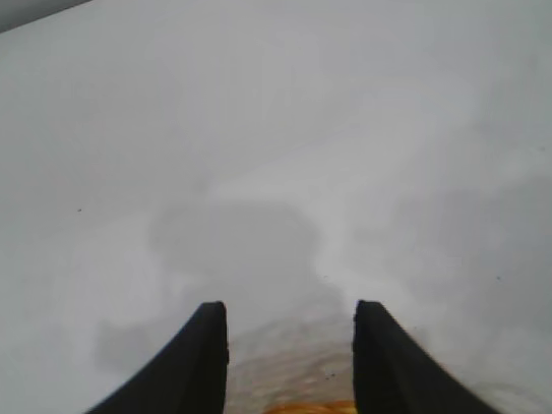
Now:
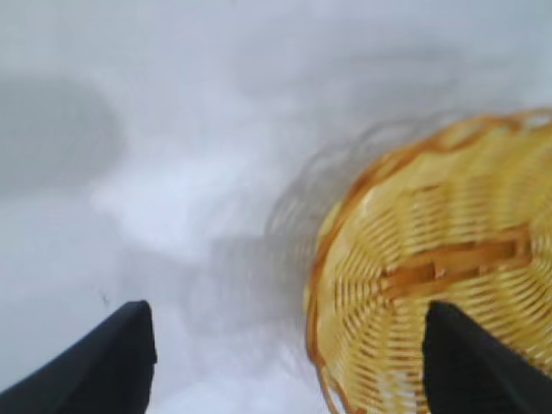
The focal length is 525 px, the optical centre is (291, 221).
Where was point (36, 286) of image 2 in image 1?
out of view
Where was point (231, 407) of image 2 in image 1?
out of view
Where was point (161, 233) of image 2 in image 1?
out of view
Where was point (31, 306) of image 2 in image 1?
out of view
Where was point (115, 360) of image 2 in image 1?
on the gripper
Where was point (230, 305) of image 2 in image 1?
out of view
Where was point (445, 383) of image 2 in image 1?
on the gripper
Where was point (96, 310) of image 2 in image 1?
out of view
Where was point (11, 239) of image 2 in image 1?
out of view
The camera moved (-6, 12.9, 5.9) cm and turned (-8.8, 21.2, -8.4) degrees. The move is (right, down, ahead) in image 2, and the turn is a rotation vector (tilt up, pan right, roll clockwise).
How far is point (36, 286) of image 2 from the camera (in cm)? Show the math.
Match in image 1: out of view, so can't triangulate
Estimated depth ~ 18.4 cm
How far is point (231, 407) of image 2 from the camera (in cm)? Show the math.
Match in image 1: out of view, so can't triangulate
Estimated depth ~ 20.8 cm
